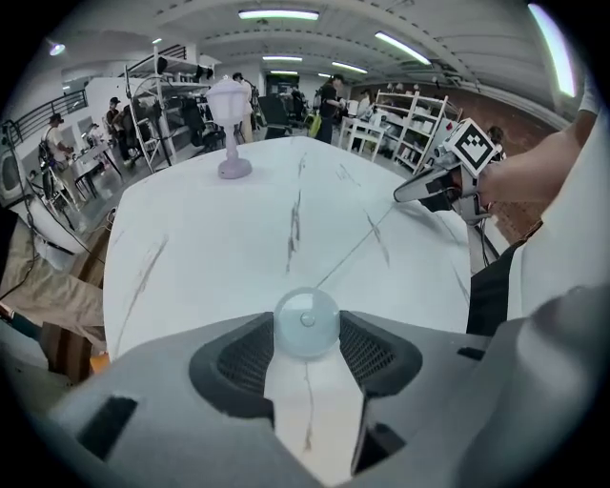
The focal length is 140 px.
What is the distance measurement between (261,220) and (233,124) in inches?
7.76

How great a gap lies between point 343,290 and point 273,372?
98mm

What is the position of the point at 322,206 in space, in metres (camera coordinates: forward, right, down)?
(0.231, 0.030, -0.059)

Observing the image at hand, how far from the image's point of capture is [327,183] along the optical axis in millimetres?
287

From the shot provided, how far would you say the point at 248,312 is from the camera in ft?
0.385

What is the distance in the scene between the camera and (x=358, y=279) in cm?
15.1

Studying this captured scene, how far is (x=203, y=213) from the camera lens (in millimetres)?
193

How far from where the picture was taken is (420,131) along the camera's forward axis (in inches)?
93.67

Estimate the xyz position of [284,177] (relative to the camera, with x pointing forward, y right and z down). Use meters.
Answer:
(0.284, -0.041, -0.135)

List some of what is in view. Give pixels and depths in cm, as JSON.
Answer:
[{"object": "small round tape measure", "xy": [305, 323], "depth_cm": 9.8}]

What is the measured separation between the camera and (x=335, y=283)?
14.5 centimetres

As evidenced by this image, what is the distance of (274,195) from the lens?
238mm

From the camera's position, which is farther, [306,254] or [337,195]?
[337,195]

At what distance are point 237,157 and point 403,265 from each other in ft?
1.166

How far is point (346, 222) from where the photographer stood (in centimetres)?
21.1

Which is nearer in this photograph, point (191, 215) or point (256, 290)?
point (256, 290)

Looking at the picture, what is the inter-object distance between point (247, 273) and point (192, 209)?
16.1 centimetres

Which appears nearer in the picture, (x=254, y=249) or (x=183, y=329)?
(x=183, y=329)
